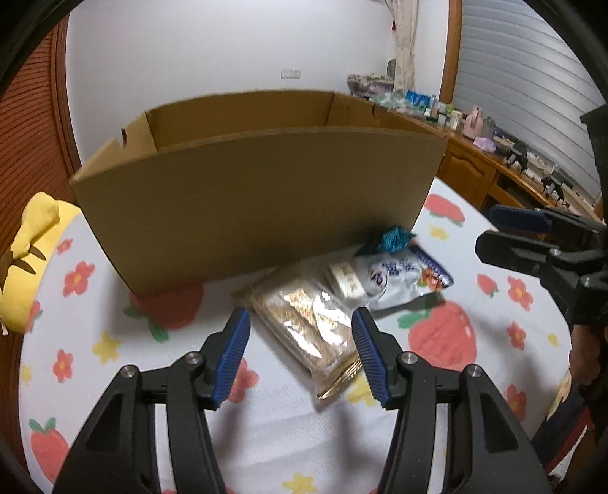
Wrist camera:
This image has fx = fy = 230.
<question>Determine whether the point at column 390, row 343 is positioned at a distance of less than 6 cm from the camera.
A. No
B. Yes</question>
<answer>A</answer>
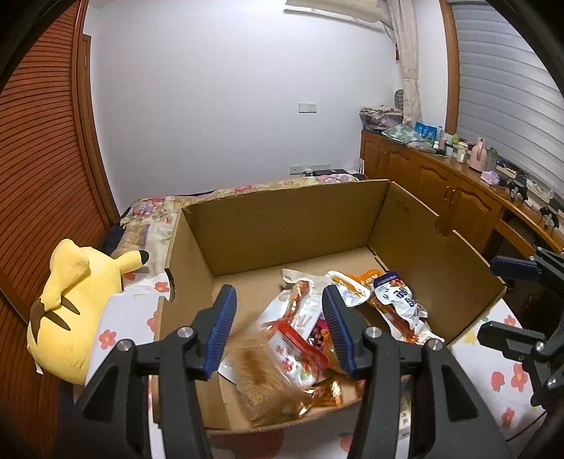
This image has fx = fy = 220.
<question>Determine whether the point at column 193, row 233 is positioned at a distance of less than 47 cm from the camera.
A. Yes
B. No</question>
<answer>A</answer>
